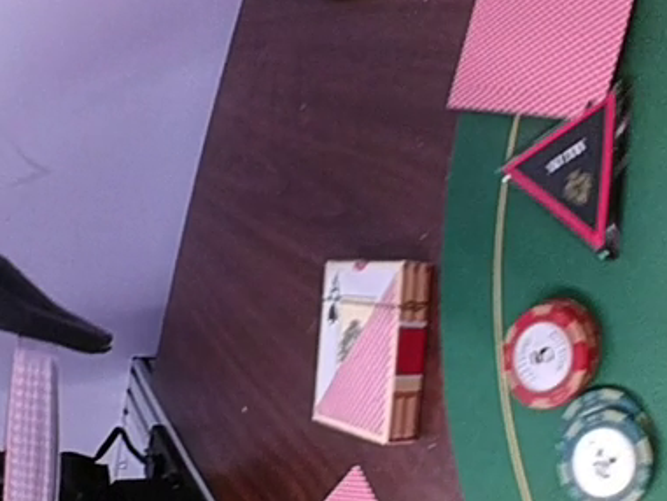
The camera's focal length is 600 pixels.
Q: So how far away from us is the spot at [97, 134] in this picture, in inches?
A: 21.9in.
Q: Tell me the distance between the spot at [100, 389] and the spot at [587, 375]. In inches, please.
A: 23.7in.
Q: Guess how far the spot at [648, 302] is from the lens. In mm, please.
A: 198mm.
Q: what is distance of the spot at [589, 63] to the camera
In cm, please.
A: 22.0cm.
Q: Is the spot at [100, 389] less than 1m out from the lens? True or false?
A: True.
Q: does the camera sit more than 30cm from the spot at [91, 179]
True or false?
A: True.
